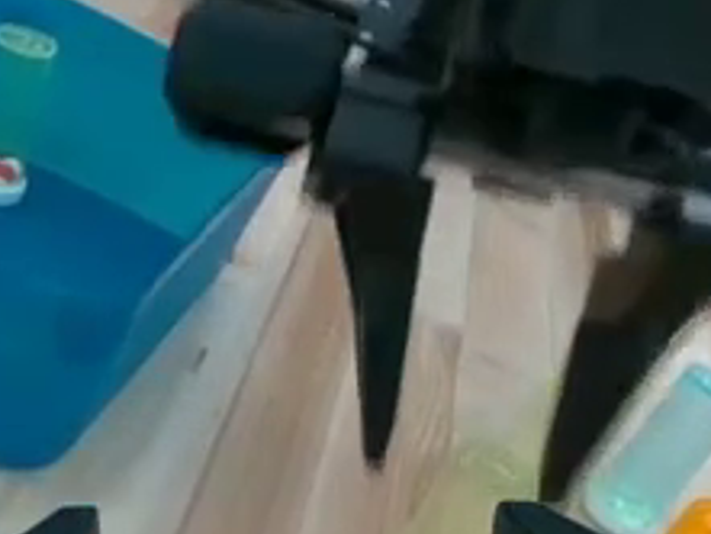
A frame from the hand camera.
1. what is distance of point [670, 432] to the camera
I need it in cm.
36.3 cm
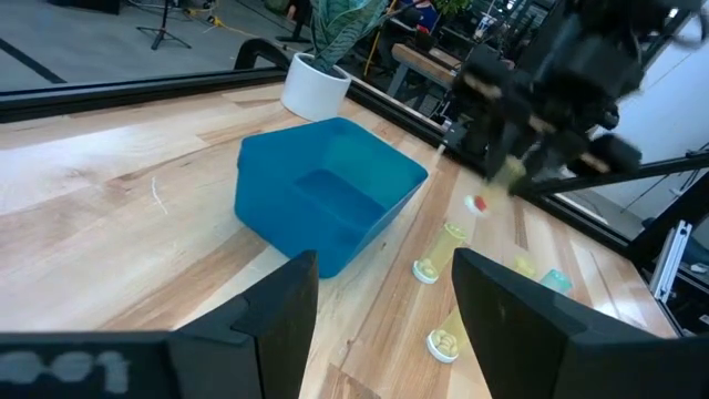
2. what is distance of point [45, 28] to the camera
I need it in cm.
230.3 cm
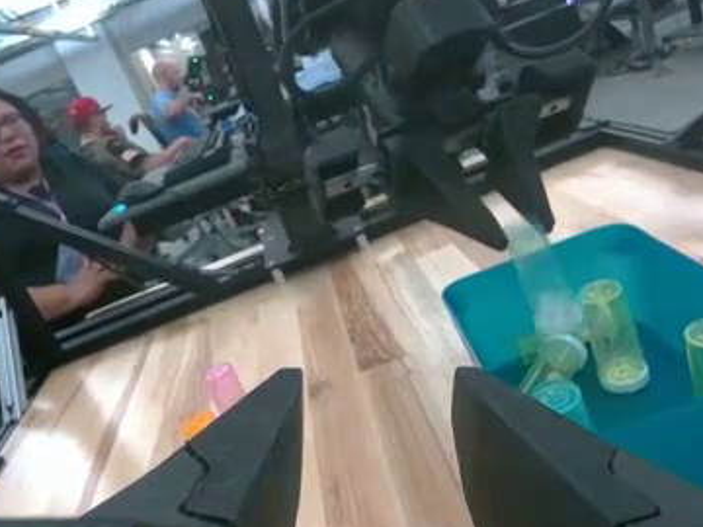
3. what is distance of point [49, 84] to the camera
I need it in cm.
377.5 cm
